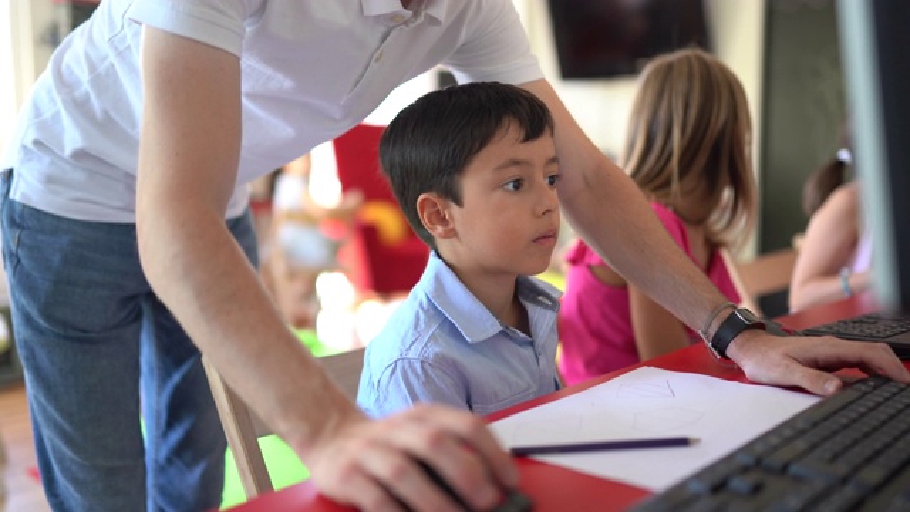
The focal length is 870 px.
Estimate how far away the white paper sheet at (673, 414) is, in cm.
73.2
